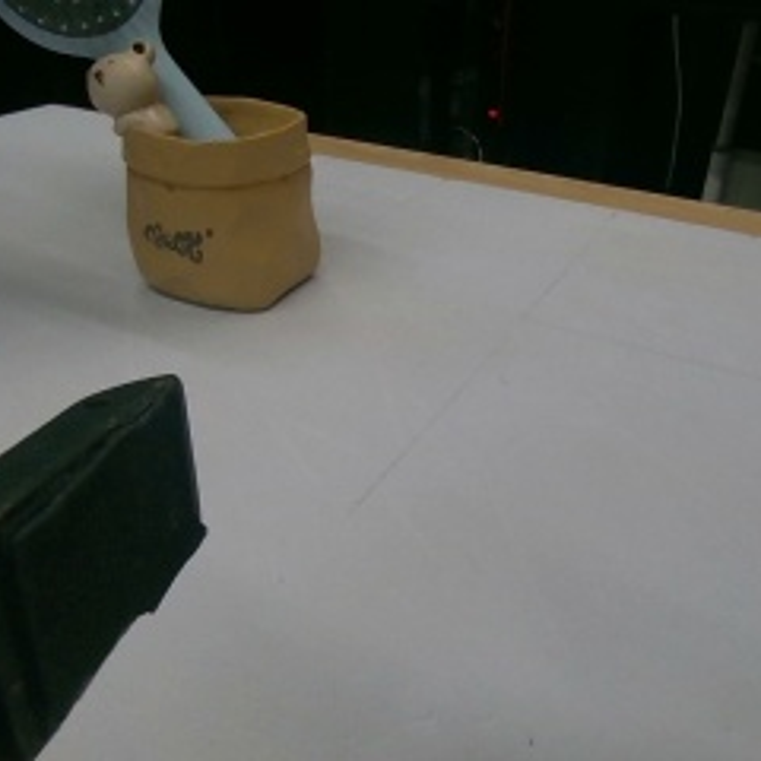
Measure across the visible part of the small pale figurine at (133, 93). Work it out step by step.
Actual span ~ 2.4 cm
Edge pixels: (95, 105), (156, 86)
Span in pixels = sqrt((156 - 95)**2 + (105 - 86)**2) = 64 px
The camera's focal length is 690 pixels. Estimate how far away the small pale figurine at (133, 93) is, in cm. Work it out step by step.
Depth = focal length * actual span / span in pixels = 690 * 2.4 / 64 = 25.9 cm
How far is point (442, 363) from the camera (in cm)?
27.9
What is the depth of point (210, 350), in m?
0.28
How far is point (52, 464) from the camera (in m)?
0.07
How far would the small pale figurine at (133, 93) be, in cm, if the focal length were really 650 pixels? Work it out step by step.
Depth = focal length * actual span / span in pixels = 650 * 2.4 / 64 = 24.4 cm
